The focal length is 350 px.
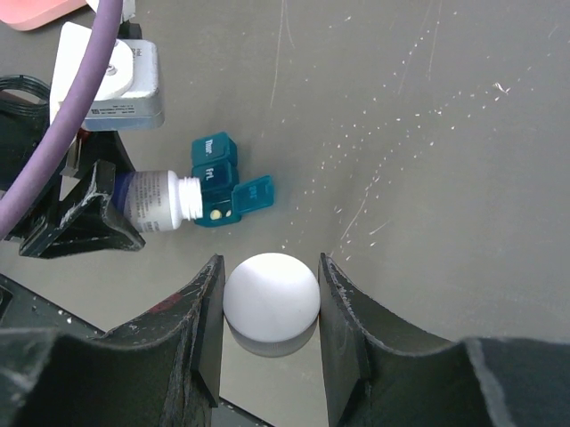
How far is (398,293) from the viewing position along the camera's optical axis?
0.265m

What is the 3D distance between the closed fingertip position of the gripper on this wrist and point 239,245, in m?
0.176

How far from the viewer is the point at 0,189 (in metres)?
0.198

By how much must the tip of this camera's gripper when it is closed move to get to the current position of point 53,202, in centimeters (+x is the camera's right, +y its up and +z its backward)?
(-14.1, 2.9, -6.7)

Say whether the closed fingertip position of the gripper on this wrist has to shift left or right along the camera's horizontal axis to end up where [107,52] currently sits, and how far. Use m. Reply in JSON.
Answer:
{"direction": "left", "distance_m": 0.055}

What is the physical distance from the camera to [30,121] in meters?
0.198

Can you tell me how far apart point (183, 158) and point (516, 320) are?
1.068 ft

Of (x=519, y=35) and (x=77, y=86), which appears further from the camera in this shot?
(x=519, y=35)

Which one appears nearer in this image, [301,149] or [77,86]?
[77,86]

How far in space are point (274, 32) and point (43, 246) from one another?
12.04 inches

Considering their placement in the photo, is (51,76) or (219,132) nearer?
(219,132)

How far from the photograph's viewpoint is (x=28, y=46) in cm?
52.9

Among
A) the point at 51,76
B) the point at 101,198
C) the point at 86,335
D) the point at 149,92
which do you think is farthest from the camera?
the point at 51,76

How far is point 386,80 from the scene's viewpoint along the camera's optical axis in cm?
31.8

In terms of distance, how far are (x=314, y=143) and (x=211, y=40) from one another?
0.649 ft

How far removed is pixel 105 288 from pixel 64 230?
0.476 feet

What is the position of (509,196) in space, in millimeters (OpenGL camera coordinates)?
(168, 15, -258)

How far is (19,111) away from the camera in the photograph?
7.63 inches

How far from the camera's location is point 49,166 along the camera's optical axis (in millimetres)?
109

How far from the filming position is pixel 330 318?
0.336 ft

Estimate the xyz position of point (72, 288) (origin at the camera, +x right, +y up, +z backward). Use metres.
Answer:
(-0.228, -0.078, -0.371)

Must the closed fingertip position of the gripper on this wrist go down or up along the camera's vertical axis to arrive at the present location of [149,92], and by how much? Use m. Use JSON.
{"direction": "up", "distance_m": 0.079}

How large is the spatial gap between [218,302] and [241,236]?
0.737 ft

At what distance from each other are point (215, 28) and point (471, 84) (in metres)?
0.289

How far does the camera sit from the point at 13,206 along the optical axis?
10.8 cm

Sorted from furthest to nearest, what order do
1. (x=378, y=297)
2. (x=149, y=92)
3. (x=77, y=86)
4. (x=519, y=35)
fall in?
(x=519, y=35) > (x=378, y=297) > (x=149, y=92) > (x=77, y=86)

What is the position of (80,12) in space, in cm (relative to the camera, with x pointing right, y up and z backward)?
(-29.8, 29.8, -50.4)
